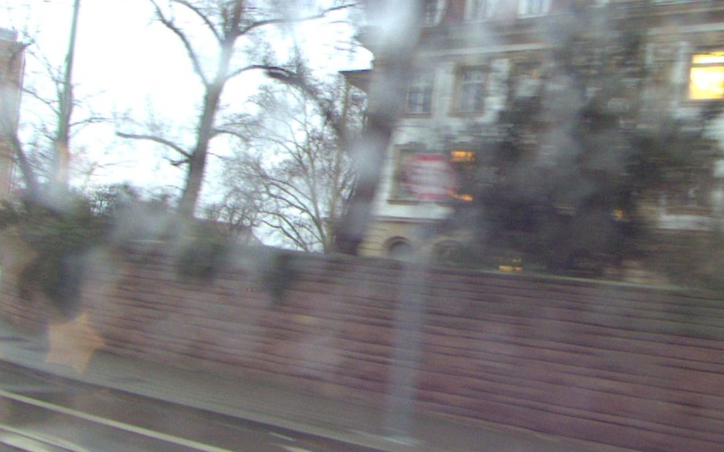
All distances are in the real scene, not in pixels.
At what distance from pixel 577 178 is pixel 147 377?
26.7ft

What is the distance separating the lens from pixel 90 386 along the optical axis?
491 inches

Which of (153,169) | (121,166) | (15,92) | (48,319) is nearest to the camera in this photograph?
(48,319)

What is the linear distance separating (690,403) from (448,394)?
12.3 feet

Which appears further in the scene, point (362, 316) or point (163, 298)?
point (163, 298)

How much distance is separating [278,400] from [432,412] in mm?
2471

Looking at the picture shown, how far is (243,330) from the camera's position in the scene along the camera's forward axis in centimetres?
1472

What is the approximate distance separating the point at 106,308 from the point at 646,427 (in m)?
12.1

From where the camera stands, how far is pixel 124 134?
1235 inches

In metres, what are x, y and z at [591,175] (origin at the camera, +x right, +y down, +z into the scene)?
(3.83, -0.82, 12.75)

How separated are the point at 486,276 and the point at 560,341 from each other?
1.55 m

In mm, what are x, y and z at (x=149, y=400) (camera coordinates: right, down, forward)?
(-3100, 2479, 11467)

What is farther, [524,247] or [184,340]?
[184,340]

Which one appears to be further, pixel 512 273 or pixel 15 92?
pixel 15 92

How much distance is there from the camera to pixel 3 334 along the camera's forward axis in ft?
61.7

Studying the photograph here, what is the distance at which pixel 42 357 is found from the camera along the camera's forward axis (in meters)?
15.1

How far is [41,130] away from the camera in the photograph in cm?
2888

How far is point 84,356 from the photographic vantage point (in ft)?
52.0

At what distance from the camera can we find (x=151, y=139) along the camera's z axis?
31.6m

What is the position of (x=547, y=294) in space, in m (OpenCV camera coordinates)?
(2.78, 0.97, 11.34)

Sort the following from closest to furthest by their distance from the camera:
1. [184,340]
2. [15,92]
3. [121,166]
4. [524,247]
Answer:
[524,247]
[184,340]
[15,92]
[121,166]

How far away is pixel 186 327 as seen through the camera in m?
15.7

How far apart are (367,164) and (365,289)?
4.33 metres
